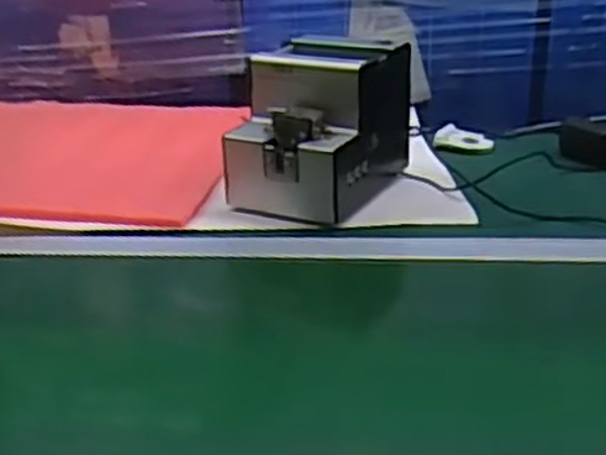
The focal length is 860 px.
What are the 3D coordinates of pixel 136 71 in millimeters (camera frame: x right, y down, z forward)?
(-232, -218, 1197)

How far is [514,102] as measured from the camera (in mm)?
1191

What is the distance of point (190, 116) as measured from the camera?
1.14 meters

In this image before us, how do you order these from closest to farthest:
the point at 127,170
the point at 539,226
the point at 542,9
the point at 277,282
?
1. the point at 539,226
2. the point at 127,170
3. the point at 542,9
4. the point at 277,282

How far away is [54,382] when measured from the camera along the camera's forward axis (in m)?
1.42

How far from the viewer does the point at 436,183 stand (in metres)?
0.93

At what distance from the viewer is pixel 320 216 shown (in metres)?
0.81

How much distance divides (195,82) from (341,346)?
46.1 cm

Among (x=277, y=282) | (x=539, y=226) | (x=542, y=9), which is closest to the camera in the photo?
(x=539, y=226)

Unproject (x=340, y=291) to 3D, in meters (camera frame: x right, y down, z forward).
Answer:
(0.057, 0.098, 1.327)

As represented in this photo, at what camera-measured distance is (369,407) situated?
4.350 feet

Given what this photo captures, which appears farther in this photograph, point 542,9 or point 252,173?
point 542,9

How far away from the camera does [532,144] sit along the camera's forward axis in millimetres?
1044

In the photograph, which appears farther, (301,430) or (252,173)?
(301,430)

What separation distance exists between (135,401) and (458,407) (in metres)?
0.52

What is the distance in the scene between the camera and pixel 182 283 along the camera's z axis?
53.31 inches

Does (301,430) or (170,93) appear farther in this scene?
(301,430)

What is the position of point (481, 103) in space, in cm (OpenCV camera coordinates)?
(25.1, -17.4, 120.0)

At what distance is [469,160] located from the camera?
1.05m

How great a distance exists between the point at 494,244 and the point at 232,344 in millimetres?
635

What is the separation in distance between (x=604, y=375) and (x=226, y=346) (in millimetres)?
569

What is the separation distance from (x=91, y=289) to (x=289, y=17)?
0.54m

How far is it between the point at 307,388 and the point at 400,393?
0.480 feet
